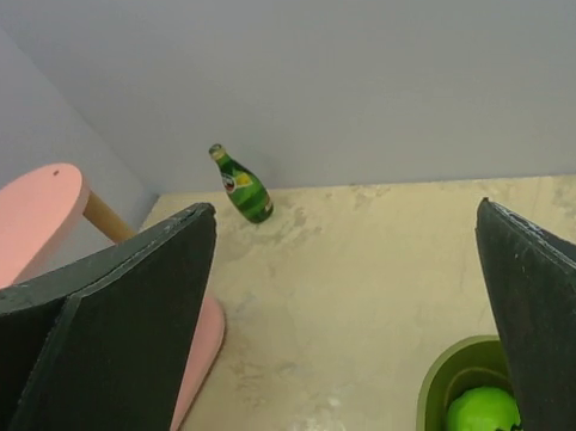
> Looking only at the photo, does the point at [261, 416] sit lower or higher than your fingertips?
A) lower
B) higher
A)
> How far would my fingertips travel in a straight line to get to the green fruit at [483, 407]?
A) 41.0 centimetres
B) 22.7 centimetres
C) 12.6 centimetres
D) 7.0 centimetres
A)
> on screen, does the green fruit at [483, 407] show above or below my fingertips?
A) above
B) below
B)
